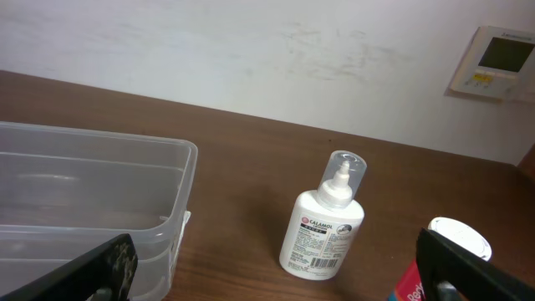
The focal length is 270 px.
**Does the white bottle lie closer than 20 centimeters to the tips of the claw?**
yes

